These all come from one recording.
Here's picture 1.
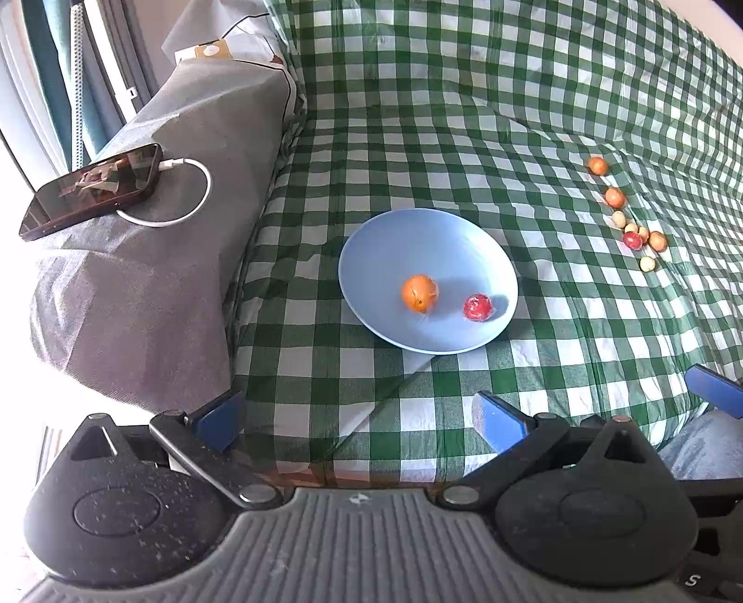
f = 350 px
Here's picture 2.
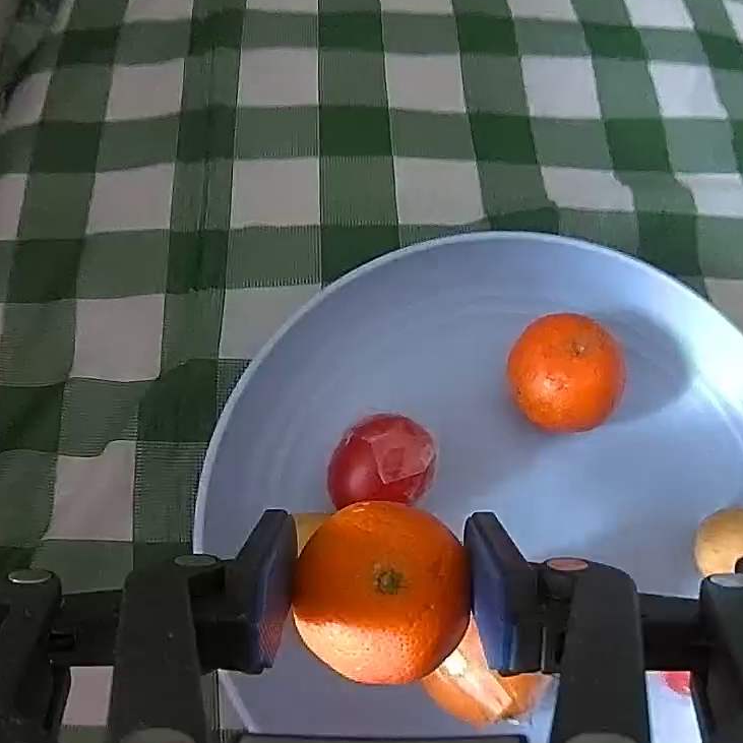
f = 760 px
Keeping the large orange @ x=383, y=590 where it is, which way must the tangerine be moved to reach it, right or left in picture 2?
left
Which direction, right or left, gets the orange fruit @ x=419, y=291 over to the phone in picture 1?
left
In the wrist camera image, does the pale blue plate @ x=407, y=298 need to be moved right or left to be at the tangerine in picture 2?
right
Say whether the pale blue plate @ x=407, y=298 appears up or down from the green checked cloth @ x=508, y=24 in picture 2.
down
